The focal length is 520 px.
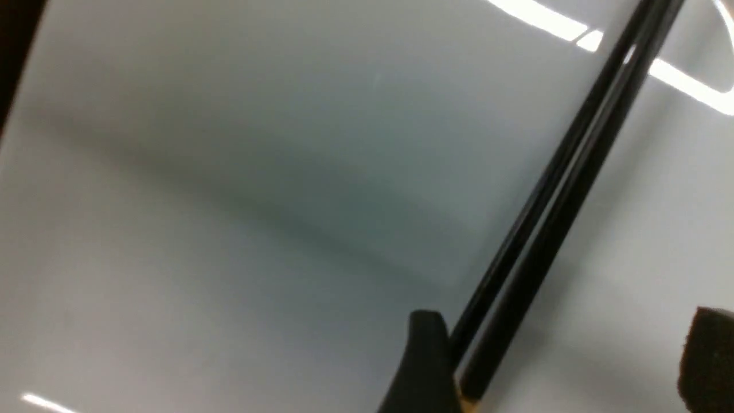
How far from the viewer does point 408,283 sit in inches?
6.44

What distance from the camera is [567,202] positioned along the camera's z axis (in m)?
0.156

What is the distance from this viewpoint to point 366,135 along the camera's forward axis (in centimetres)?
15.7

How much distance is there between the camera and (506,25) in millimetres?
150

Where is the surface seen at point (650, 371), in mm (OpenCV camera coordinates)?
(86, 49, 165)

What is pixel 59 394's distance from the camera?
174 millimetres

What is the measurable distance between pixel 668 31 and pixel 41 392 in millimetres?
226

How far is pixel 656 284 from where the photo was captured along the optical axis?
0.523ft

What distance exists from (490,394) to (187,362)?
9.9 cm

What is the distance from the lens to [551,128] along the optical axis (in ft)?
0.504

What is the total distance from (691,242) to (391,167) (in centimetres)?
9.3

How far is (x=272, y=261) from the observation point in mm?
165

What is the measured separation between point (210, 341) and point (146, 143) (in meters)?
0.066

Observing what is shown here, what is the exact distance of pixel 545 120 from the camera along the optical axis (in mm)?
153

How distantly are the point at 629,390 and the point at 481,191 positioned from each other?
8.0 centimetres

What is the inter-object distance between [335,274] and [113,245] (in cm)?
7.1

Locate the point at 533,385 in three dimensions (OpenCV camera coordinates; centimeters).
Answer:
(5.0, 5.4, 16.7)

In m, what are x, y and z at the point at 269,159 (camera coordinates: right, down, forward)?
(-0.033, -0.017, 0.160)
